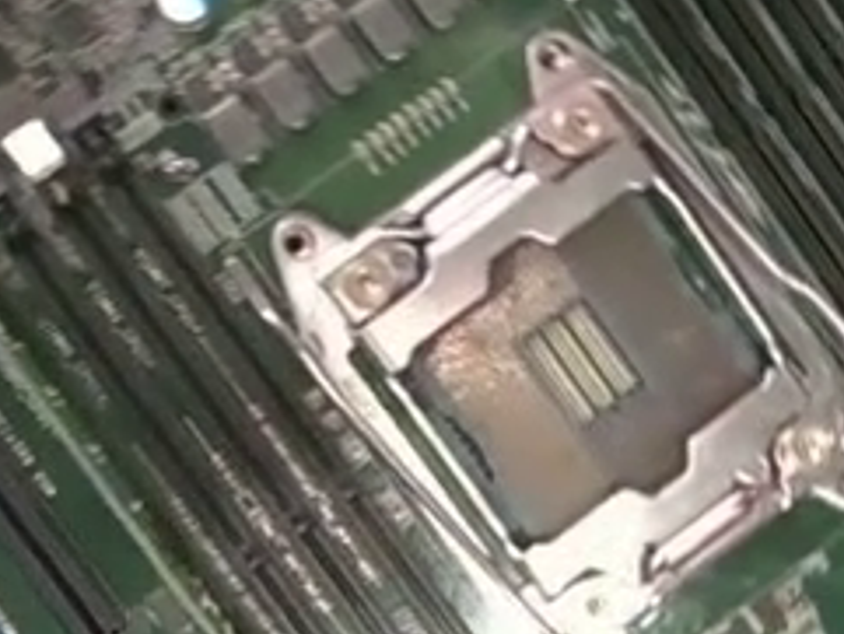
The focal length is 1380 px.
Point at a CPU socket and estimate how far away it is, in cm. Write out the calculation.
Location: (600, 380)
Endpoints: (439, 176), (735, 540)
Size in pixels = √((735 − 439)² + (540 − 176)²) = 469 px
True size ≈ 8.3 cm
Depth = focal length × true size ÷ size in pixels = 1380 × 8.3 ÷ 469 = 24.4 cm
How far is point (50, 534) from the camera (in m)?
0.235
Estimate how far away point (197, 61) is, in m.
0.242
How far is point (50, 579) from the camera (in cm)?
23.3
